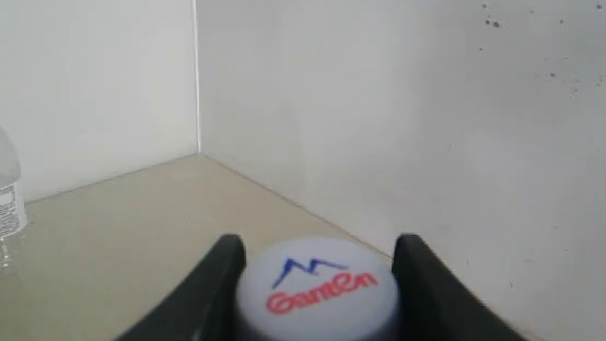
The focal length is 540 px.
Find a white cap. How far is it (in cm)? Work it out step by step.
Position in the image: (317, 298)
Edge pixels: (237, 325), (397, 325)
Apparent size = 397 − 237 = 160 px
Physical size ≈ 2.9 cm
Depth = focal length × physical size / apparent size = 540 × 2.9 / 160 = 9.8 cm
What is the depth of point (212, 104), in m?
0.928
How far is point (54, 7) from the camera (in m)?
0.733
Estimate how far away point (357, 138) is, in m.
0.701
